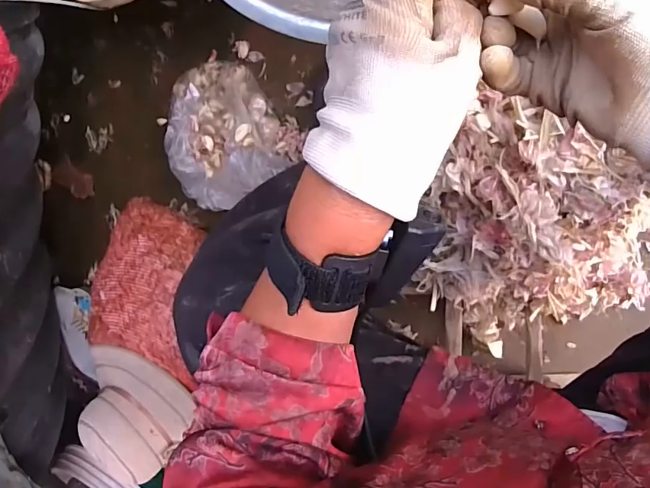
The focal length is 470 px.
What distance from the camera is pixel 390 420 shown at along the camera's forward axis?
1.170ft

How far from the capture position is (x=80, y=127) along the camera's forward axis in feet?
2.879

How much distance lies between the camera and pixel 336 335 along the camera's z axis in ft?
0.868

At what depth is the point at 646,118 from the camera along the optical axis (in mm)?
156

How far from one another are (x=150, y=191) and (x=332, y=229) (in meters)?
0.750

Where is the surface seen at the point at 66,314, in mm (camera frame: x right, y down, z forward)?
(-666, 181, 1053)

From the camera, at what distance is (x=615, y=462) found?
198mm

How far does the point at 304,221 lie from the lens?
234 mm

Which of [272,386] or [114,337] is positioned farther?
[114,337]

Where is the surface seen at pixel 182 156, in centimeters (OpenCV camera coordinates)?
(-24.4, -13.9, 75.8)

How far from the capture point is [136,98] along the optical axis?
795 mm

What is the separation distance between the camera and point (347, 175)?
0.210 meters

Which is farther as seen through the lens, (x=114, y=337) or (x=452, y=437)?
(x=114, y=337)

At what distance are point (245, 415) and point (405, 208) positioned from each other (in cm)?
14.8

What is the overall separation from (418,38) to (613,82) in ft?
0.281

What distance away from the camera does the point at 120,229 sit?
0.798m

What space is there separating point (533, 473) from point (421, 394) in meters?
0.164

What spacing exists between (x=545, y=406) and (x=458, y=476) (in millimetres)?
140

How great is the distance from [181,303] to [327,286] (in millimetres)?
147

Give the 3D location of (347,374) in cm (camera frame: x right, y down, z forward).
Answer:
(1.1, 7.8, 27.5)
